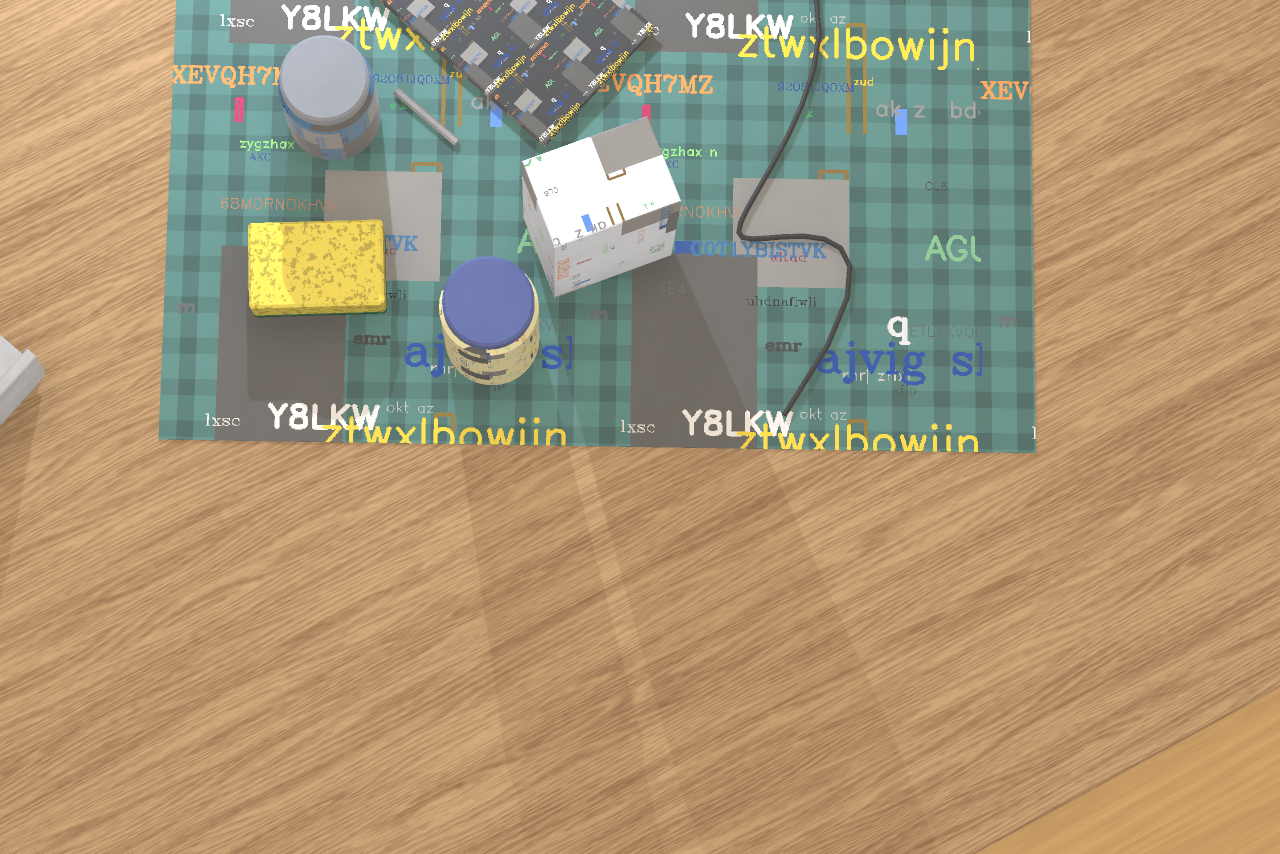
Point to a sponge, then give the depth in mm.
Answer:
(317,268), 2000 mm

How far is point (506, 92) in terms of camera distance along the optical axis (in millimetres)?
2053

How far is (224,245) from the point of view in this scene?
2.036 m

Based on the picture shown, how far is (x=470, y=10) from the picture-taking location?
6.766 feet

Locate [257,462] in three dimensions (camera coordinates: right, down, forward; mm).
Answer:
(-281, 26, 2011)

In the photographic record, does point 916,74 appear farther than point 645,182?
Yes

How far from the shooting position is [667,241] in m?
1.994

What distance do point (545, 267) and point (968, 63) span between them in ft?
1.186

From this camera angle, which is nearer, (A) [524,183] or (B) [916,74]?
(A) [524,183]

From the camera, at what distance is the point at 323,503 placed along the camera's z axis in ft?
6.586

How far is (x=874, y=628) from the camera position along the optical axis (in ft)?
6.579

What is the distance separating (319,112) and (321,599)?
0.353 meters

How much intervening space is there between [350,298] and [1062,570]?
0.559 meters

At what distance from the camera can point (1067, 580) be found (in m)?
2.016

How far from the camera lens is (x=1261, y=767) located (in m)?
2.753

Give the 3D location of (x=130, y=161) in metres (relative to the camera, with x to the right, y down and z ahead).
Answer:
(-0.380, -0.198, 2.046)

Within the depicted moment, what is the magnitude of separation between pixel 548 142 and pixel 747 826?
1.735ft
